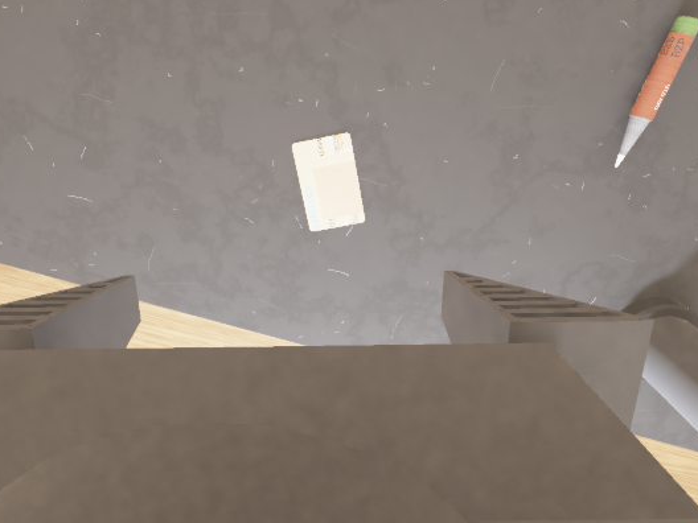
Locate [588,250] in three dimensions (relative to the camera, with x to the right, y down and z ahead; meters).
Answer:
(0.233, -0.011, 0.486)

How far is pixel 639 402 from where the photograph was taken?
0.555m

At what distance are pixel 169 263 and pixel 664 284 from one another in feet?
1.625

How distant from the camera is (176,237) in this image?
18.26 inches

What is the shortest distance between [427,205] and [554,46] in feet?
0.556

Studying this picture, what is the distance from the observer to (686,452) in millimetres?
1392

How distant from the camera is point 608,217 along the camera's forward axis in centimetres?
47.4

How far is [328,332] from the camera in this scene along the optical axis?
0.509 meters

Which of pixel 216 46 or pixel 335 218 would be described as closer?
pixel 216 46

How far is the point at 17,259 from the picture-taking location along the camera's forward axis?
1.528ft

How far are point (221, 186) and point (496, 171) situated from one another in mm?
257

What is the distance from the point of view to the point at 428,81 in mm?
422

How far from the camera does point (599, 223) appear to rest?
0.477 meters

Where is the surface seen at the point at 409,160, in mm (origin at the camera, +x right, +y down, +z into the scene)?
(55, -93, 446)

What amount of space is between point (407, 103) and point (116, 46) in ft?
0.842

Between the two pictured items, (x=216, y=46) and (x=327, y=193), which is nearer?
(x=216, y=46)
